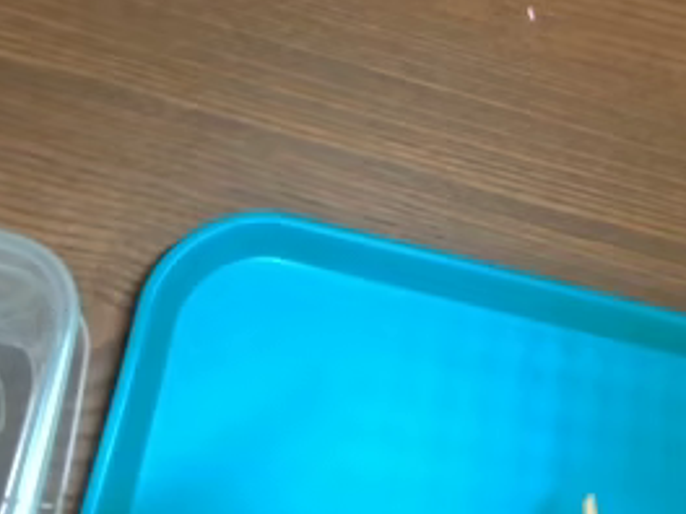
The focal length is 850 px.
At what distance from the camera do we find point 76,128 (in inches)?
13.09

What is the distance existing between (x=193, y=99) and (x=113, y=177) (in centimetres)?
4.7

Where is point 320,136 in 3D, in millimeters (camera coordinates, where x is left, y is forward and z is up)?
(9, 361, 52)

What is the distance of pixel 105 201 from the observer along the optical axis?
32.8 cm

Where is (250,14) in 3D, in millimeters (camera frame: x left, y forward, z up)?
(41, 367, 107)

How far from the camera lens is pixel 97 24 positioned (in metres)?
0.34

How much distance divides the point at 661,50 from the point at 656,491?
21.9 cm

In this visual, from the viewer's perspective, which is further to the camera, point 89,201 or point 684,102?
point 684,102

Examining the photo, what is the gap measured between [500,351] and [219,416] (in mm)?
119

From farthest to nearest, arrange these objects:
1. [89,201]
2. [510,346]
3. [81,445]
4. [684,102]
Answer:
1. [684,102]
2. [510,346]
3. [89,201]
4. [81,445]

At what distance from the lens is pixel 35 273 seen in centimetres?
21.2

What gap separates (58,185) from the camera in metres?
0.33

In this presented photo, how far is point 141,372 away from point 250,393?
1.65 inches

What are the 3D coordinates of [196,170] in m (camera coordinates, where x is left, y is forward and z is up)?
(0.059, 0.341, 0.036)

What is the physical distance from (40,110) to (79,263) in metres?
0.06

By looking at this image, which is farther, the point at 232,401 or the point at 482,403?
the point at 482,403

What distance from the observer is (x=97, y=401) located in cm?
30.8

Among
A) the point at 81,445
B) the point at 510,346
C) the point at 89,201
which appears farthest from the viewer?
the point at 510,346

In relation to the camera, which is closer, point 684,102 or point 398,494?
point 398,494

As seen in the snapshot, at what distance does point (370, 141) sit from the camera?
0.37 meters

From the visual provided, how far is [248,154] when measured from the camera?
34.9cm

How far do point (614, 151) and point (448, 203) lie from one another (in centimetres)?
9.5

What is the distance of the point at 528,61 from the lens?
401 mm
